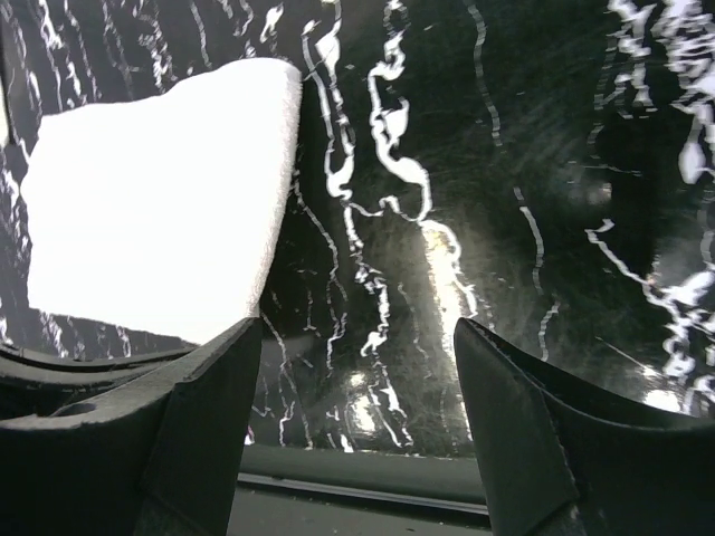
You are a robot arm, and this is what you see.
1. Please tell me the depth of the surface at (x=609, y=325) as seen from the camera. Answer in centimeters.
20.6 cm
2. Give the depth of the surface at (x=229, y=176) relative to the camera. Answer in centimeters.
28.7 cm
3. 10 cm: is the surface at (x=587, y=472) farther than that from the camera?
No
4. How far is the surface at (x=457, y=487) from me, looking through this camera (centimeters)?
26.6 cm
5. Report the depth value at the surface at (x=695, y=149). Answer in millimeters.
177 mm
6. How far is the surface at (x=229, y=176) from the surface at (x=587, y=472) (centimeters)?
27.0 cm
